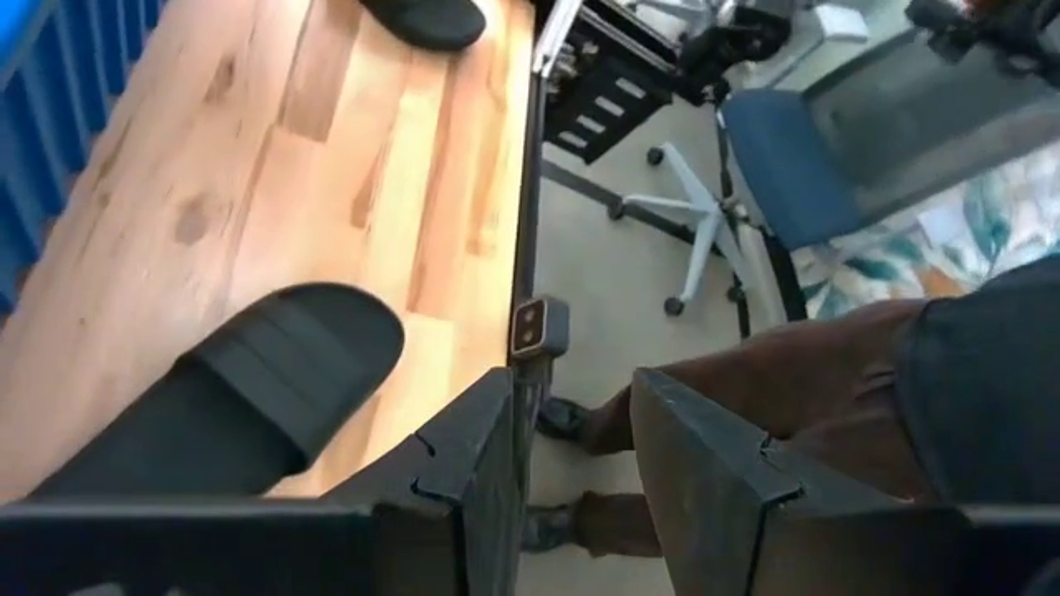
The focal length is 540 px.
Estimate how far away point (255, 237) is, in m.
0.38
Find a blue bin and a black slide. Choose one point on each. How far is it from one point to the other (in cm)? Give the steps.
Blue bin: at (90, 40), depth ≈ 26.1 cm
Black slide: at (234, 422), depth ≈ 30.0 cm
Gap in the image plane ≈ 20.3 cm
Depth gap = 30.0 - 26.1 = 3.9 cm
Straight-line distance = √(gap in the image plane² + depth gap²) = √(20.3² + 3.9²) = 20.7 cm
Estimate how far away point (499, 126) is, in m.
0.54
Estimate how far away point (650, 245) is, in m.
1.91
